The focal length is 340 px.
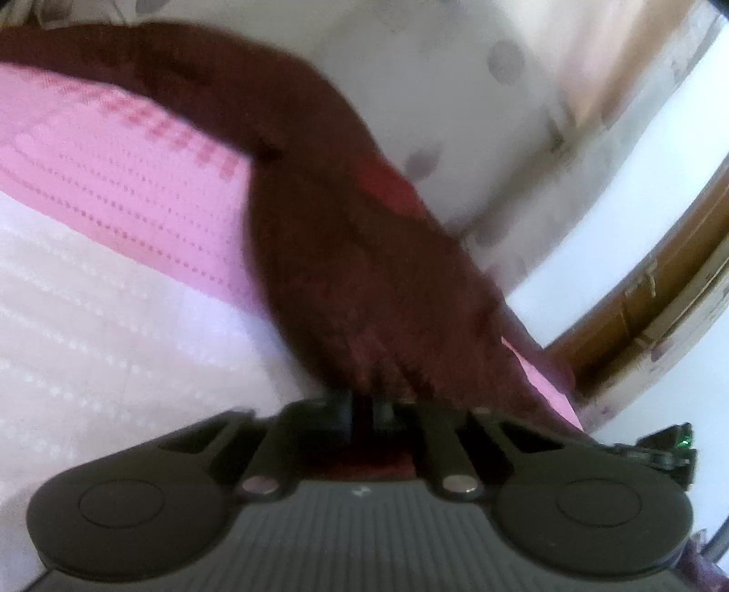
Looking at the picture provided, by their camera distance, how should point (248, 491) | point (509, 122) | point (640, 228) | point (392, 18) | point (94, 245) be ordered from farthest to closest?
point (640, 228)
point (509, 122)
point (392, 18)
point (94, 245)
point (248, 491)

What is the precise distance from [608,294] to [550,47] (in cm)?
81.0

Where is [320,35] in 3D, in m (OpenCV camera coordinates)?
(-0.056, -0.398, 0.394)

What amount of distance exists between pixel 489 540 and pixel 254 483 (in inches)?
1.76

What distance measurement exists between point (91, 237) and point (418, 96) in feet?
1.73

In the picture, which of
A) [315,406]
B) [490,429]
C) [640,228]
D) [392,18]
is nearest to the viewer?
[490,429]

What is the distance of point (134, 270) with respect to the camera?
0.440 feet

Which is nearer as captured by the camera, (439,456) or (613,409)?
(439,456)

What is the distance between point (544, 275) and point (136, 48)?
954mm

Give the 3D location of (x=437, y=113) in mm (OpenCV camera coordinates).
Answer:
(136, -320, 510)

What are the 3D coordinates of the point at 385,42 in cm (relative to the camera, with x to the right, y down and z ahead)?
(4.2, -40.2, 41.8)

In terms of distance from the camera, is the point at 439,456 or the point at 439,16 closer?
the point at 439,456

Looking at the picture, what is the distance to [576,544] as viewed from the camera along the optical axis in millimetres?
35

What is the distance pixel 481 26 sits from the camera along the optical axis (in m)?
0.41

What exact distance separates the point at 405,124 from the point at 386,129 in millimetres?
35

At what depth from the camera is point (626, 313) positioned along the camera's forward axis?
101.9 centimetres

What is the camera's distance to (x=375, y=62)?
44.0 cm

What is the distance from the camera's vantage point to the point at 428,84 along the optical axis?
0.47 m

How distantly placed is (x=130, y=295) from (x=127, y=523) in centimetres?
11.4

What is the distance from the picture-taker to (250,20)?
36.2cm

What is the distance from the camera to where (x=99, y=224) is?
13.0 cm

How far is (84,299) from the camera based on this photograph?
0.10 m

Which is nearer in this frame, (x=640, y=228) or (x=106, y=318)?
(x=106, y=318)
